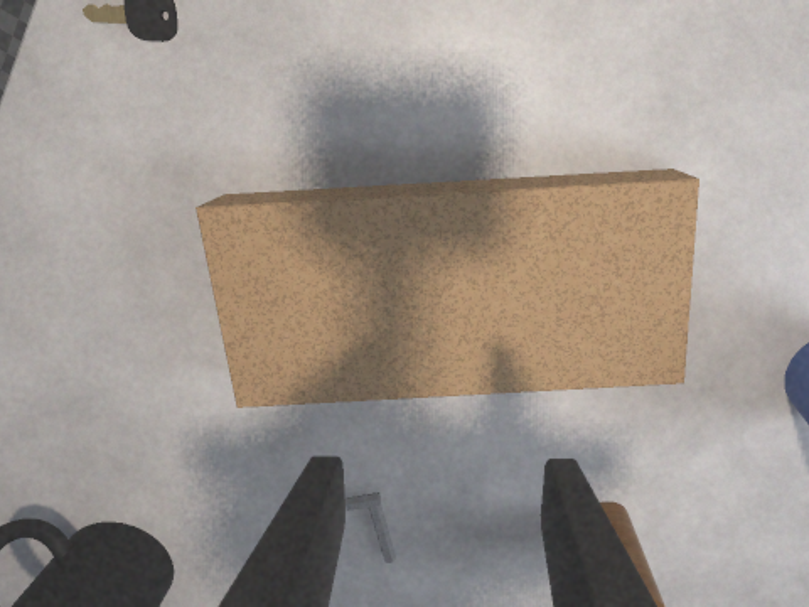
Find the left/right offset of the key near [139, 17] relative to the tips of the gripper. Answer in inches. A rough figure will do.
5 inches to the left, more or less.
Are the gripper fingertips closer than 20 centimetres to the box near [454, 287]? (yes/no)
Yes
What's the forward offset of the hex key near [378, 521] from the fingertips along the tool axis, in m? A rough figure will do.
I'd say 0.18 metres.
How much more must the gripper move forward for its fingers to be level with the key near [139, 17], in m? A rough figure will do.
0.19 metres in the pointing direction.
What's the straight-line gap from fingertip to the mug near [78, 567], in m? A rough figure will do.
Estimated at 0.31 metres.
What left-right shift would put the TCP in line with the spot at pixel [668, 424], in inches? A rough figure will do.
For the spot at pixel [668, 424]: 5 inches to the right.
